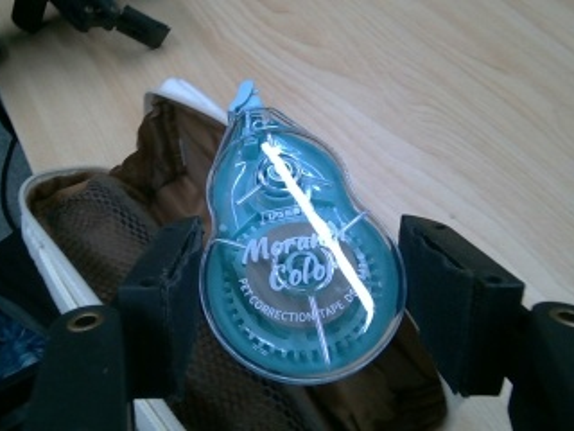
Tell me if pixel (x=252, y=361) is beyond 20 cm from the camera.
no
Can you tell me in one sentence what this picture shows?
A teal, see-through correction tape dispenser is between the black jaws of a gripper, above an open brown-lined pouch on a light wood table.
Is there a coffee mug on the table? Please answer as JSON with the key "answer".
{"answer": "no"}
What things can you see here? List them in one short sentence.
I can see a teal correction tape dispenser, an open pouch with a brown mesh lining, black gripper jaws, a pale wooden table and a black object at the top left.
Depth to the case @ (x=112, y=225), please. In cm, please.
19.8
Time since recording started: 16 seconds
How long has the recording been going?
The recording has been going for 16 seconds.
